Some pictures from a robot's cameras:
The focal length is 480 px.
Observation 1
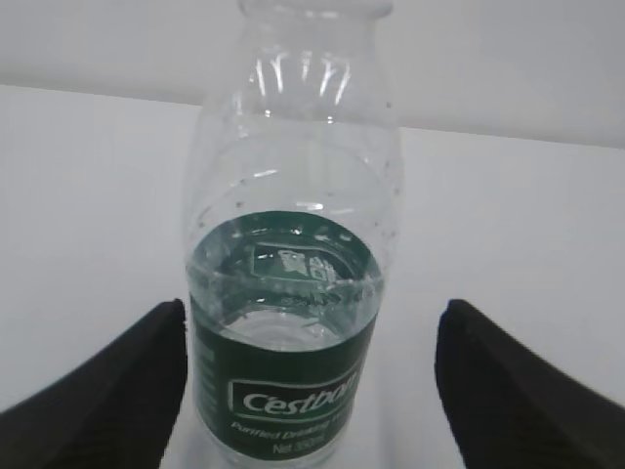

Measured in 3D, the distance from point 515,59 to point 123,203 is 32.3 centimeters.
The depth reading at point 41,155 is 32.6 centimeters.
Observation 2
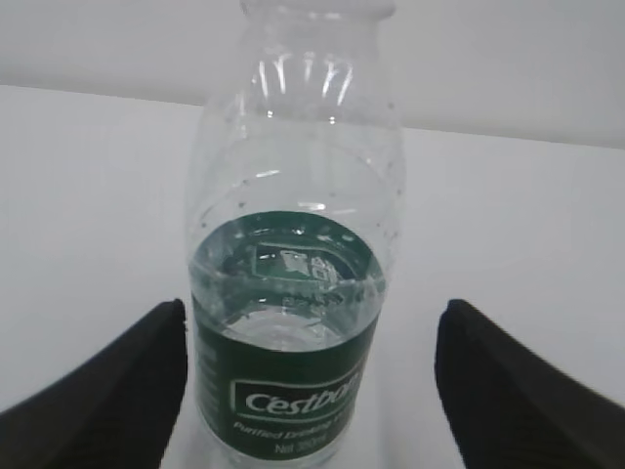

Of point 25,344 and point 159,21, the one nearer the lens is point 25,344.
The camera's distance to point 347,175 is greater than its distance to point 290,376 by 21.3 centimeters.
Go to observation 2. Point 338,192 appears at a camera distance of 32.2 centimeters.
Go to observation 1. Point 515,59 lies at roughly 39.6 centimeters from the camera.
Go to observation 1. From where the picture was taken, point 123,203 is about 29.2 centimeters away.
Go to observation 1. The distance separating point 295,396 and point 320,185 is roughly 20.7 centimeters.
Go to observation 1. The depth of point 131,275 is 24.5 centimeters.
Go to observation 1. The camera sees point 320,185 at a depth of 32.8 centimeters.
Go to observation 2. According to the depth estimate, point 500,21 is 37.8 centimeters from the camera.
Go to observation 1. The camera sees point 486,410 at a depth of 9.2 centimeters.
